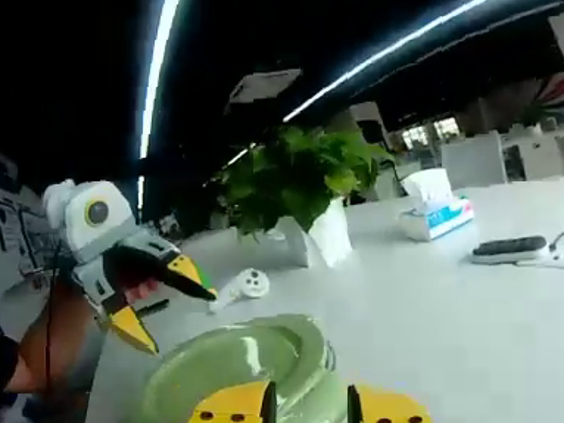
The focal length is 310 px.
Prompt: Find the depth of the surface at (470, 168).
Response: Around 173.9 centimeters.

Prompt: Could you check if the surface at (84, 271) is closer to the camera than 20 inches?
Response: Yes.

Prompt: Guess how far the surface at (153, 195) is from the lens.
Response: Around 604.8 centimeters.

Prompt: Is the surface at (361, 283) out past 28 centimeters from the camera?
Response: Yes.

